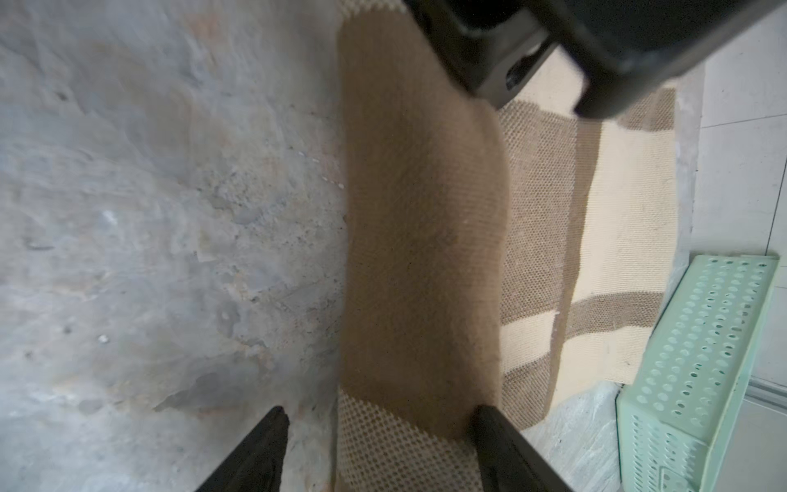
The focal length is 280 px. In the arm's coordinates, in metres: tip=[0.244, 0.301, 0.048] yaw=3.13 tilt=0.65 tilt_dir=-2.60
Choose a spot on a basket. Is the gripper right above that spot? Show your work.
Basket: at (678, 407)
Going straight down, the gripper lands at: (387, 410)
Offset right in the picture ≈ 0.384 m
Offset up in the picture ≈ -0.136 m
Picture right, in the arm's axes = (cos(yaw), sin(yaw)) = (cos(3.13), sin(3.13)) = (-1.000, 0.012)
Picture up, in the arm's axes = (-sin(yaw), cos(yaw)) = (-0.012, -1.000)
Move = offset right × picture right + offset up × picture up = 0.384 × (-1.000, 0.012) + (-0.136) × (-0.012, -1.000) = (-0.382, 0.141) m
Goal = tip + move = (0.244, 0.301) + (-0.382, 0.141) = (-0.138, 0.442) m
Length of the move = √((-0.382)² + 0.141²) = 0.407 m
Lined up (within 0.02 m)? 0.407 ≥ 0.02, so no
